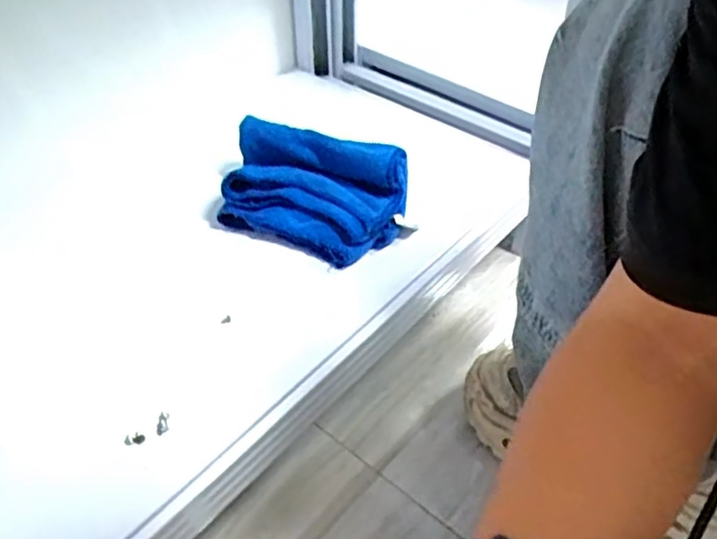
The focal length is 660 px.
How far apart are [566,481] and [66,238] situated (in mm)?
727

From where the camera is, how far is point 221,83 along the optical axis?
3.676ft

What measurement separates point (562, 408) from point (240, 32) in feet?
2.824

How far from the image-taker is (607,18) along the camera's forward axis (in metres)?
0.351

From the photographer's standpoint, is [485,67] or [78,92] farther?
[485,67]

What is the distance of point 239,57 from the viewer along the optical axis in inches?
42.61

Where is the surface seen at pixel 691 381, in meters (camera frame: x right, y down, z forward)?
(0.155, 0.052, 0.306)

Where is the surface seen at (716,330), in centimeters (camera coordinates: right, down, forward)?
(16.3, 2.7, 29.8)

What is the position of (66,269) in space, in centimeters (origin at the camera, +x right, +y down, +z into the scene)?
(-38.1, 0.1, 85.6)

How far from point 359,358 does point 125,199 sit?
800 millimetres

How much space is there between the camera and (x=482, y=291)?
801 mm

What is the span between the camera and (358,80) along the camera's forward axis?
0.954 metres

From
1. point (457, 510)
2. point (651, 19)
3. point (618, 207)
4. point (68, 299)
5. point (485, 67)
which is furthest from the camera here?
point (485, 67)

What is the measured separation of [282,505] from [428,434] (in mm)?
157

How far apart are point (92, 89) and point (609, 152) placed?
0.803 metres

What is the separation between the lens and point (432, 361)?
72.2 centimetres

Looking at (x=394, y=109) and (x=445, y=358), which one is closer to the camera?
(x=445, y=358)

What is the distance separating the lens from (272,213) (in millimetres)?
637

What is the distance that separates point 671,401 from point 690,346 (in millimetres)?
28

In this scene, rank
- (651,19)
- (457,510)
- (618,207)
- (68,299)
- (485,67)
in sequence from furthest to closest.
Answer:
(485,67), (68,299), (457,510), (618,207), (651,19)

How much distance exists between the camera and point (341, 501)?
0.602 metres

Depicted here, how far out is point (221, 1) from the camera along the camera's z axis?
0.866 metres

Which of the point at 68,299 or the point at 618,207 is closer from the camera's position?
the point at 618,207
